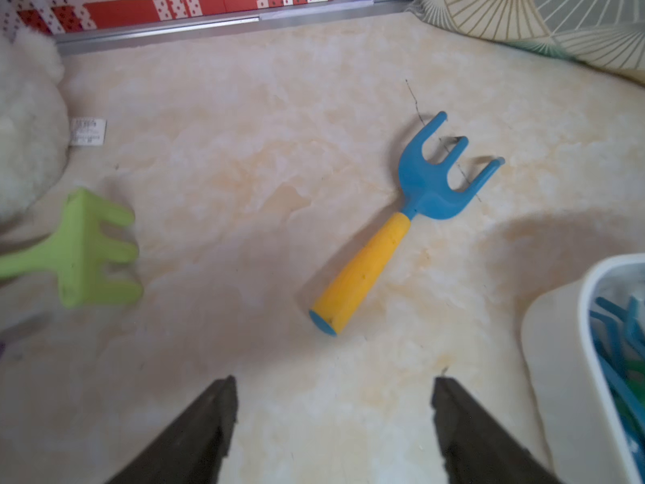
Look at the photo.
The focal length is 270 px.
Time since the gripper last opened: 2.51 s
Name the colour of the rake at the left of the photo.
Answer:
The rake is light green.
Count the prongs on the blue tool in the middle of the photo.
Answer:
The blue tool has three prongs.
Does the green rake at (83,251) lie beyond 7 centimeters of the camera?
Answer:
yes
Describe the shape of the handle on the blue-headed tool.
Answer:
Long and roughly cylindrical
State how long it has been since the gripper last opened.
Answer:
2.51 s
